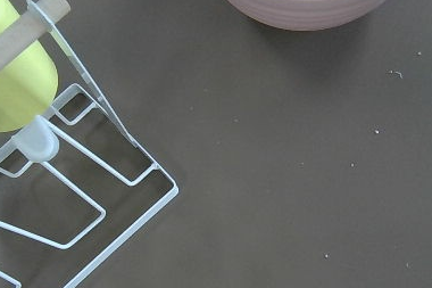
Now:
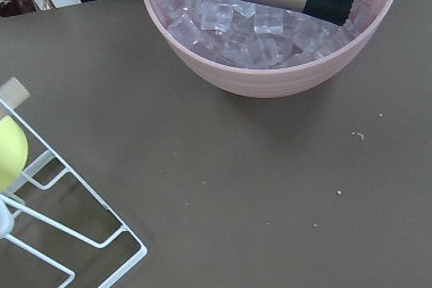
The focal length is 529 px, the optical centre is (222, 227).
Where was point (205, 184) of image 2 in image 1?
[238, 122]
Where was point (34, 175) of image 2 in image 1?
[60, 109]
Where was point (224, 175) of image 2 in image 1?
[258, 112]
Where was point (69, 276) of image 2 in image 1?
[101, 213]
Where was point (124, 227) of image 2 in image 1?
[155, 165]
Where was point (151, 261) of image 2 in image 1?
[184, 200]
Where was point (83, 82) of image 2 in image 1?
[108, 14]
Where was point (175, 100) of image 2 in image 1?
[205, 34]
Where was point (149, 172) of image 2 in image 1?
[179, 108]
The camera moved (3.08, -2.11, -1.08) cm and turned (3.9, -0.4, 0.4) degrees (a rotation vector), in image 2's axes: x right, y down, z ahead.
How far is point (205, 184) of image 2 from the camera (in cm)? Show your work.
Match in image 1: (238, 122)
Lens distortion: small
Without the rotation = (238, 122) rotated by (-3.9, 0.4, -0.4) degrees = (241, 159)
Parallax in x = 241 − 205 = 36 px
Pixels from centre = 241 − 222 = 19 px
Depth = (focal length × move right − pixels from centre × move ahead) ÷ parallax = (529 × 3.08 − 19 × (-1.08)) ÷ 36 = (1629.32 − (-20.52)) ÷ 36 = 1649.84 ÷ 36 = 45.8 cm
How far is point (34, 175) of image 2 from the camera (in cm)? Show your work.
Match in image 1: (60, 109)
Lens distortion: small
Without the rotation = (60, 109) rotated by (-3.9, 0.4, -0.4) degrees = (65, 148)
Parallax in x = 65 − 34 = 31 px
Pixels from centre = 65 − 222 = -157 px
Depth = (focal length × move right − pixels from centre × move ahead) ÷ parallax = (529 × 3.08 − (-157) × (-1.08)) ÷ 31 = (1629.32 − 169.56) ÷ 31 = 1459.76 ÷ 31 = 47.1 cm
